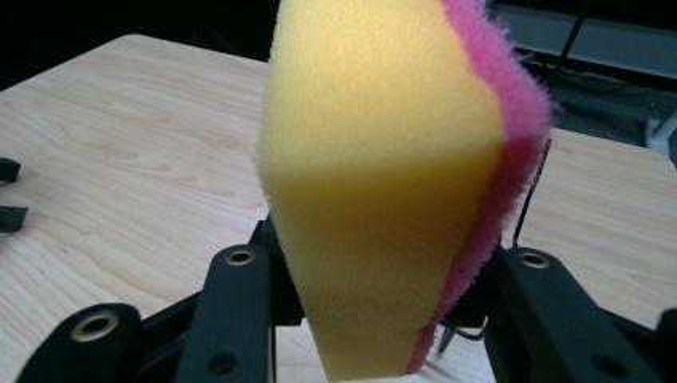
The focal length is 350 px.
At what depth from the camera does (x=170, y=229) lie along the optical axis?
0.306 metres

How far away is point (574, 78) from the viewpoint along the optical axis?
1657mm

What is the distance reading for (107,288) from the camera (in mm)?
268

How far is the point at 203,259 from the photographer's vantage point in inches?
11.12

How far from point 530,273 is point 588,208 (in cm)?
29.8

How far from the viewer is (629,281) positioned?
0.834 ft

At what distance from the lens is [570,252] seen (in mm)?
273

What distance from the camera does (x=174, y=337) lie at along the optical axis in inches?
2.63

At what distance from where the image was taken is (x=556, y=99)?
1523mm

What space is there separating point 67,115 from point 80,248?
0.243 m

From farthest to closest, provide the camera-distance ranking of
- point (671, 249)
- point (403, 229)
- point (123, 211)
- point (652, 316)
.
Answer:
point (123, 211)
point (671, 249)
point (652, 316)
point (403, 229)

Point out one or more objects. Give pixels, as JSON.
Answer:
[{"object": "sponge", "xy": [390, 184]}]

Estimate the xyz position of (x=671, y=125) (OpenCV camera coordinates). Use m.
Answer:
(1.181, -0.234, 1.223)

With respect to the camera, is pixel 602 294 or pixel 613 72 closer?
pixel 602 294

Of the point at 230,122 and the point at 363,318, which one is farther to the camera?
the point at 230,122

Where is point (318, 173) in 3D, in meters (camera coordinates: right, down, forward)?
(-0.002, -0.002, 0.040)

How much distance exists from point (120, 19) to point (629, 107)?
2049 millimetres

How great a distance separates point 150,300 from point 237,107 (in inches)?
10.22
